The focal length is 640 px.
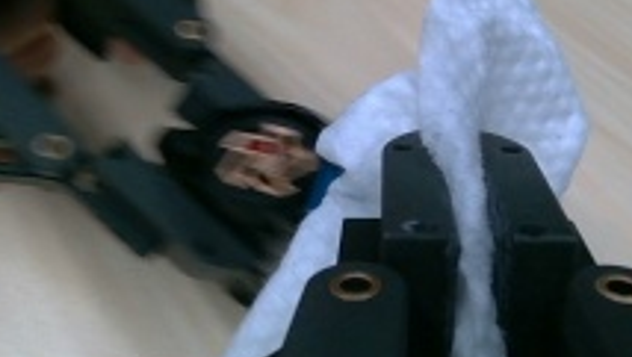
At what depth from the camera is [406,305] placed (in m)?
0.065

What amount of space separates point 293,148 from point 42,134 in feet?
0.162

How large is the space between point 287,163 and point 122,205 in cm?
3.6

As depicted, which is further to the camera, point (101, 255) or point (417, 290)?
point (101, 255)

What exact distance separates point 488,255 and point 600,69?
6.58 inches

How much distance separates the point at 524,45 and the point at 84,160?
90 mm

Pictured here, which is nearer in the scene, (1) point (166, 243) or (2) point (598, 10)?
(1) point (166, 243)

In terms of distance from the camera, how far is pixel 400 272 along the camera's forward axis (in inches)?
2.87

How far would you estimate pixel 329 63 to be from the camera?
0.231 meters

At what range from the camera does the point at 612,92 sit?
8.42 inches

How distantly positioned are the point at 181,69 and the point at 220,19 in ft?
0.340

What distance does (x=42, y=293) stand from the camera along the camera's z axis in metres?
0.186

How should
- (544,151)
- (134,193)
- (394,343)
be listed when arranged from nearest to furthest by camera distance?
(394,343) < (544,151) < (134,193)

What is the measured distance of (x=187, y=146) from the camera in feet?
0.469

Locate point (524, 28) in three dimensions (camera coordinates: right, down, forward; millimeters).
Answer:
(35, -26, 104)

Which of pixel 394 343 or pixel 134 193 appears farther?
pixel 134 193

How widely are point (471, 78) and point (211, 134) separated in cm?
6.6

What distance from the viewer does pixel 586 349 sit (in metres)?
0.061

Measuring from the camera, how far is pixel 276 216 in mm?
139

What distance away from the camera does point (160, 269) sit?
0.613 feet

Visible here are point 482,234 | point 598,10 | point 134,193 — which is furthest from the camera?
point 598,10

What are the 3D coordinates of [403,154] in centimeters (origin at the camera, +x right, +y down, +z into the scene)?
(1.2, -0.3, 9.0)

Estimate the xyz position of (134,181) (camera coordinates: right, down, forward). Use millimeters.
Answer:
(-37, 0, 138)
